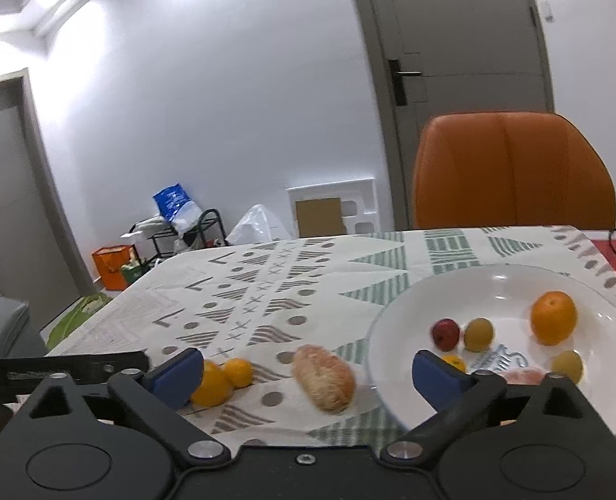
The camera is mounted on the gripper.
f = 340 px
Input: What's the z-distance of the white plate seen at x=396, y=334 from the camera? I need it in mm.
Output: 244
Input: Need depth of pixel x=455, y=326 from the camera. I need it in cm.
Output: 23.8
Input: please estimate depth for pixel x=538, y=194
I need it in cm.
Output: 60.2
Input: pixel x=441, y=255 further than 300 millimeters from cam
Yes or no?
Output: yes
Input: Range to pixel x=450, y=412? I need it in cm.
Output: 6.6
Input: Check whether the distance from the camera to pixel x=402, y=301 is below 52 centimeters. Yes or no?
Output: yes
